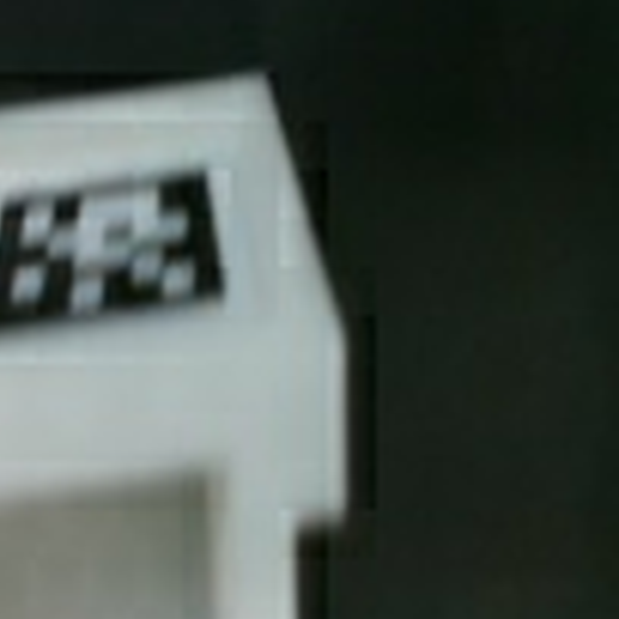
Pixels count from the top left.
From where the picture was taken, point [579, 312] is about 12.4 centimeters away.
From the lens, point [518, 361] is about 12.4 centimeters away.
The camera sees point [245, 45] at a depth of 11.0 centimeters.
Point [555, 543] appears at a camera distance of 13.0 centimeters.
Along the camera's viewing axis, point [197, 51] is 10.9 centimeters out.
